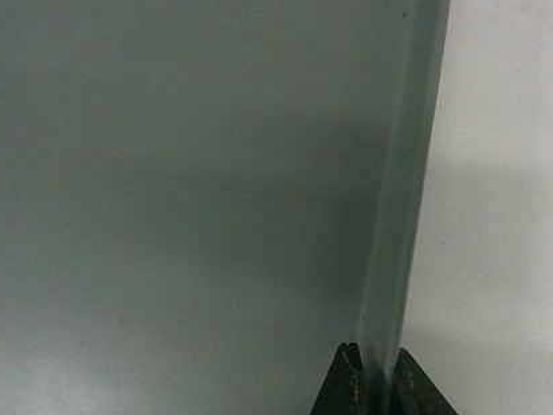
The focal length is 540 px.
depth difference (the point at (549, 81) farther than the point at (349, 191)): 1.3 inches
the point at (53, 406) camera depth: 4.4 inches
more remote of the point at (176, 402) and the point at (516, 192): The point at (516, 192)
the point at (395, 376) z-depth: 3.4 inches
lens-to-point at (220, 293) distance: 4.5 inches
